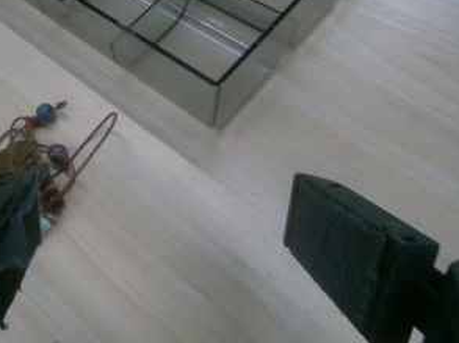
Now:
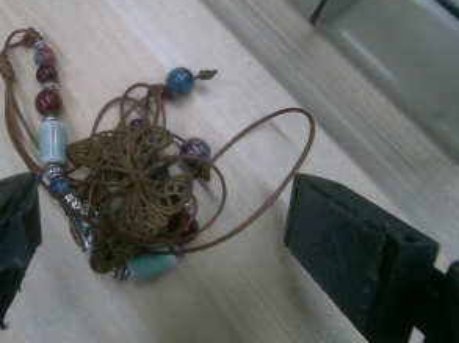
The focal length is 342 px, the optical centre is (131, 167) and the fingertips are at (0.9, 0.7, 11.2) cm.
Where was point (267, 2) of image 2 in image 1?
[99, 59]
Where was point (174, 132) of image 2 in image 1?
[43, 143]
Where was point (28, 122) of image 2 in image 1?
out of view
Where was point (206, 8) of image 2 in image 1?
[62, 68]
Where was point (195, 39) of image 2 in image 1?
[56, 87]
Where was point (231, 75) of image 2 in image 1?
[80, 104]
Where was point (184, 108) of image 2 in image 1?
[52, 130]
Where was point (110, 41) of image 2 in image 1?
[3, 97]
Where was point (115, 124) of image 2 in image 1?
[6, 146]
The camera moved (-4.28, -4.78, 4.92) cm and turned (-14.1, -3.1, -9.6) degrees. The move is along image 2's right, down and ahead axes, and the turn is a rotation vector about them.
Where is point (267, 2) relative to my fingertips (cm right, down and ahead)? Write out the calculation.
Match in image 1: (99, 59)
Lens distortion: small
With the camera's turn undone = (99, 59) rotated by (14.1, 3.1, 9.6) degrees = (143, -46)
Parallax in x = 143 − 267 = -124 px
Pixels from centre = 143 − 131 = 12 px
Depth = (focal length × move right − pixels from centre × move ahead) ÷ parallax = (342 × (-4.28) − 12 × 4.92) ÷ (-124) = (-1463.76 − 59.04) ÷ (-124) = -1522.8 ÷ (-124) = 12.3 cm
Right of the camera = (x − centre x) × depth ÷ focal length = (267 − 131) × 12.3 ÷ 342 = 4.9 cm
Down from the camera = (y − centre y) × depth ÷ focal length = (2 − 167) × 12.3 ÷ 342 = -5.9 cm
Offset = (right, down, depth) − fingertips = (4.9, -5.9, 12.3) − (0.9, 0.7, 11.2) = (4.0, -6.6, 1.1) cm
If I closed now, would that point be between the fingertips? no
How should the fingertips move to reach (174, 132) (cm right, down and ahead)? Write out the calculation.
Match in image 1: (43, 143)
Lens distortion: small
With the camera's turn undone = (43, 143) rotated by (14.1, 3.1, 9.6) degrees = (71, 43)
Parallax in x = 71 − 174 = -103 px
Pixels from centre = 71 − 131 = -60 px
Depth = (focal length × move right − pixels from centre × move ahead) ÷ parallax = (342 × (-4.28) − (-60) × 4.92) ÷ (-103) = (-1463.76 − (-295.2)) ÷ (-103) = -1168.56 ÷ (-103) = 11.3 cm
Right of the camera = (x − centre x) × depth ÷ focal length = (174 − 131) × 11.3 ÷ 342 = 1.4 cm
Down from the camera = (y − centre y) × depth ÷ focal length = (132 − 167) × 11.3 ÷ 342 = -1.2 cm
Offset = (right, down, depth) − fingertips = (1.4, -1.2, 11.3) − (0.9, 0.7, 11.2) = (0.5, -1.9, 0.1) cm
If I closed now, would that point be between the fingertips? maybe
